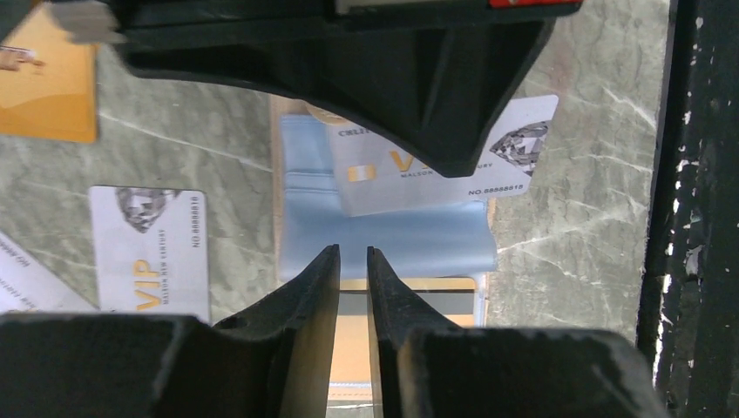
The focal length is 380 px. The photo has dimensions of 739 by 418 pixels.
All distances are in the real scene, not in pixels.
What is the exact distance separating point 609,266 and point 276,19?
19.3 centimetres

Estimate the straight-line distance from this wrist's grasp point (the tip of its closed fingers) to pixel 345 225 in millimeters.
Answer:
29

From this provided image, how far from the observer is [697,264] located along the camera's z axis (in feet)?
0.622

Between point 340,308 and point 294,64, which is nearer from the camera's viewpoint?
point 294,64

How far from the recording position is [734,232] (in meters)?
0.186

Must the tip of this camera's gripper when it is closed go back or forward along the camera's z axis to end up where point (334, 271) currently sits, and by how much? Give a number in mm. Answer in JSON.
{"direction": "back", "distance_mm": 20}

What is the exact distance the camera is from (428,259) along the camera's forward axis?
0.169m

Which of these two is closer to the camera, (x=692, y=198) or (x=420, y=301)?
(x=420, y=301)

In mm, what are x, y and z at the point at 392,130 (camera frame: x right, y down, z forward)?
(8, -27, 126)

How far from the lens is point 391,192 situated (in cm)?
16.6

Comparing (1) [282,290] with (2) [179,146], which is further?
(2) [179,146]

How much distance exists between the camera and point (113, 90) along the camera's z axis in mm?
166

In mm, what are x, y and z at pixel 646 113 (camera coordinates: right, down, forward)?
(130, -46, 174)

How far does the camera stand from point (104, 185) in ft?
0.575

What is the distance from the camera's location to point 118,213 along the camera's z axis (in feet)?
0.583

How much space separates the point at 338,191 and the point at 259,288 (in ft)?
0.214

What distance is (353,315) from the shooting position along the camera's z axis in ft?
0.593

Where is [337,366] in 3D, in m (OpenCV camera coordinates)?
(-0.015, 0.077, 0.187)

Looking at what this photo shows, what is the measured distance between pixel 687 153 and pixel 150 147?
253 mm

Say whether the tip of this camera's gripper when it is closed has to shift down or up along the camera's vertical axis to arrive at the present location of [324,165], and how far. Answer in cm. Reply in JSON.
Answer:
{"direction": "up", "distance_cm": 3.9}

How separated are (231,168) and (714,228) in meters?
0.238

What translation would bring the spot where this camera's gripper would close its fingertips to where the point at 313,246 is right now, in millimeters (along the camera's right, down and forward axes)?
(-20, -1, 26)

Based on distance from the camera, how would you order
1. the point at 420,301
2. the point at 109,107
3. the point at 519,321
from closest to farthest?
1. the point at 420,301
2. the point at 109,107
3. the point at 519,321

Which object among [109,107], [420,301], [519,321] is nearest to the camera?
[420,301]

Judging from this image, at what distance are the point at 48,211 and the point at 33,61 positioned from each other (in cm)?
6.7

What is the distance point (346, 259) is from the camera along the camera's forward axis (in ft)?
0.568

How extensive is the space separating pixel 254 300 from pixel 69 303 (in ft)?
0.304
